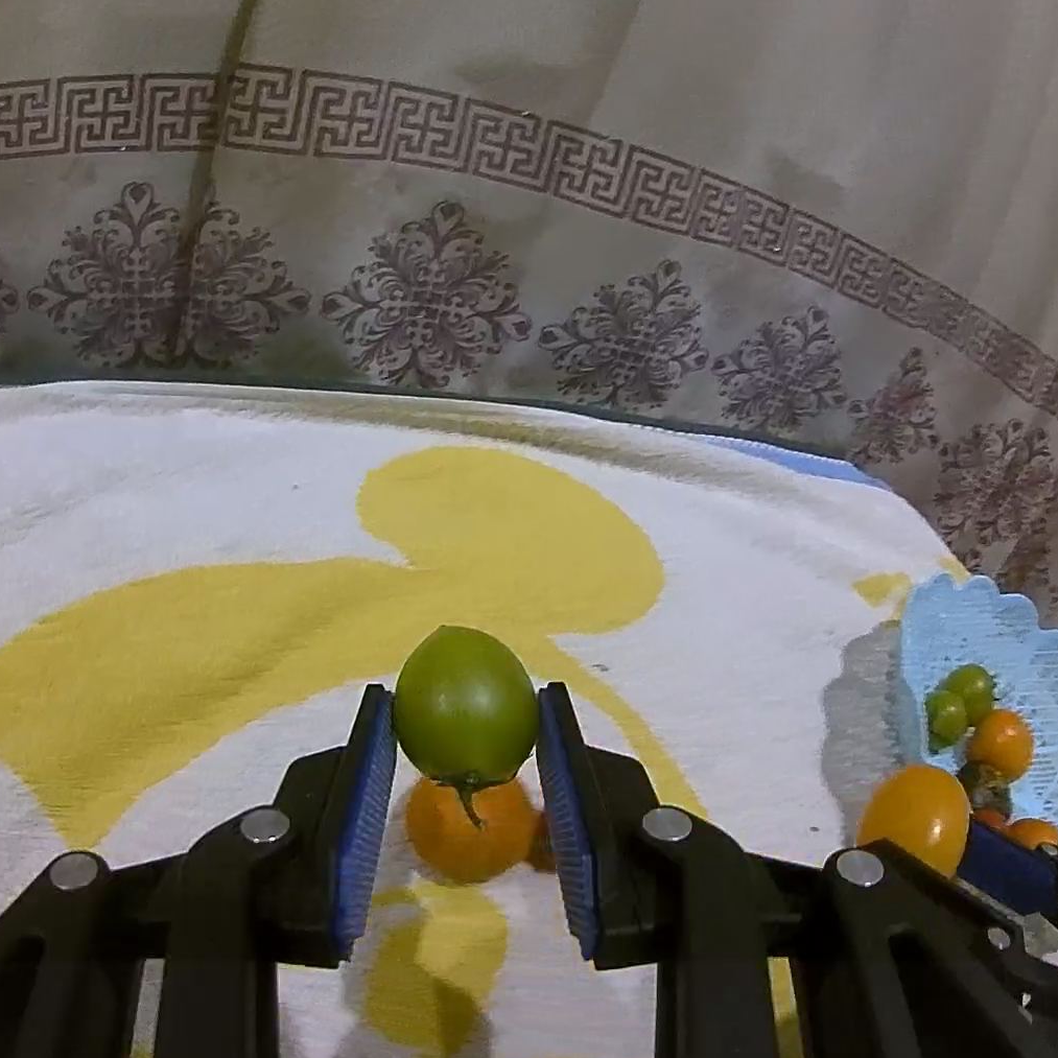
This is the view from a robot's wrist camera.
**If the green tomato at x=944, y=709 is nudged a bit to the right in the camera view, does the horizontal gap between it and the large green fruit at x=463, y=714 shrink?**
no

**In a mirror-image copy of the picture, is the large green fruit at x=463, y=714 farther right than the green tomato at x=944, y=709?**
yes

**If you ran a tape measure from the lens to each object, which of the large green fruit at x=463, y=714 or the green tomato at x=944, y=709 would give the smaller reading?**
the large green fruit

